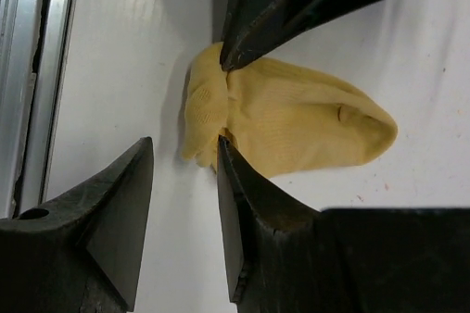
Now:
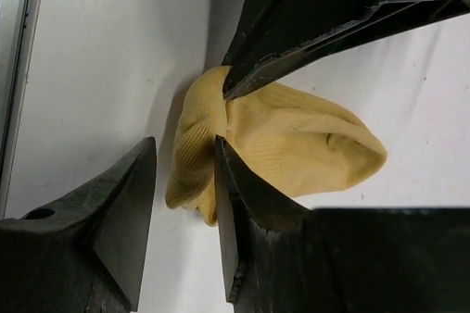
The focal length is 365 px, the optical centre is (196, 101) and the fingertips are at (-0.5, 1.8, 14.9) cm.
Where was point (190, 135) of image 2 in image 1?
[195, 97]
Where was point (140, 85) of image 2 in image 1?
[155, 69]
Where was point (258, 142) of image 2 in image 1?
[264, 112]
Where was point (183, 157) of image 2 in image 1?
[192, 116]
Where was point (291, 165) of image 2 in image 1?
[302, 136]
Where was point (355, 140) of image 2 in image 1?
[363, 113]
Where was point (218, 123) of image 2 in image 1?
[218, 87]
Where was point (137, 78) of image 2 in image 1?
[153, 61]
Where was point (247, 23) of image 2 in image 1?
[231, 5]
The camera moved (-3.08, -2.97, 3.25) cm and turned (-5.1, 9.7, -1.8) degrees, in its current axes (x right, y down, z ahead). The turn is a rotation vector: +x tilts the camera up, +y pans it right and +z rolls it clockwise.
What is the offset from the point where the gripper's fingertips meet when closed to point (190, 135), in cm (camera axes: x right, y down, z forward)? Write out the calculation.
In image 1: (195, 97)
Lens distortion: small
Corrected for the turn = (195, 97) rotated by (5.1, -9.7, 1.8) degrees = (133, 63)
Parallax in y = 63 - 135 = -72 px
Pixels from centre = 63 - 101 = -38 px
Depth = (focal length · move down - pixels from centre · move ahead) / parallax = (365 · (-2.97) - (-38) · 3.25) / (-72) = (-1084.05 - (-123.5)) / (-72) = -960.55 / (-72) = 13.3 cm
Right of the camera = (x - centre x) · depth / focal length = (190 - 196) · 13.3 / 365 = -0.2 cm
Down from the camera = (y - centre y) · depth / focal length = (135 - 101) · 13.3 / 365 = 1.2 cm
From the fingertips = (right, down, depth) - fingertips = (-0.2, 1.2, 13.3) - (-0.5, 1.8, 14.9) = (0.3, -0.6, -1.6) cm
Between the fingers? maybe
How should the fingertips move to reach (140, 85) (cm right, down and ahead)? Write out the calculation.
In image 1: (155, 69)
Lens distortion: small
Corrected for the turn = (155, 69) rotated by (5.1, -9.7, 1.8) degrees = (91, 32)
Parallax in y = 32 - 85 = -53 px
Pixels from centre = 32 - 101 = -69 px
Depth = (focal length · move down - pixels from centre · move ahead) / parallax = (365 · (-2.97) - (-69) · 3.25) / (-53) = (-1084.05 - (-224.25)) / (-53) = -859.8 / (-53) = 16.2 cm
Right of the camera = (x - centre x) · depth / focal length = (140 - 196) · 16.2 / 365 = -2.5 cm
Down from the camera = (y - centre y) · depth / focal length = (85 - 101) · 16.2 / 365 = -0.7 cm
From the fingertips = (right, down, depth) - fingertips = (-2.5, -0.7, 16.2) - (-0.5, 1.8, 14.9) = (-2.0, -2.5, 1.3) cm
Between the fingers? no
